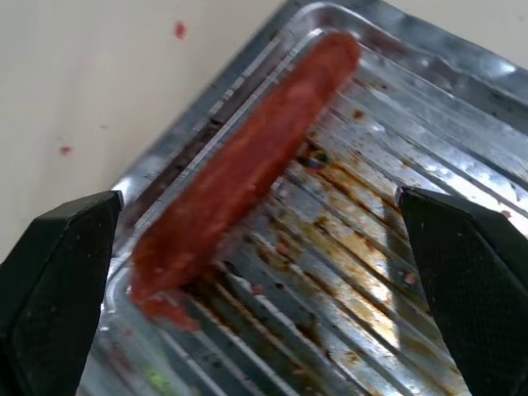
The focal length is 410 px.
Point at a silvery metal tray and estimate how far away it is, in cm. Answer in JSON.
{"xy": [453, 128], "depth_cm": 12.3}
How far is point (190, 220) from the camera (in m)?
0.117
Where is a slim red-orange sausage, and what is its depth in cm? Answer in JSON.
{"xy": [244, 170], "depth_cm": 11.9}
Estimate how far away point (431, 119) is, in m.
0.125
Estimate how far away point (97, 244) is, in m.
0.085
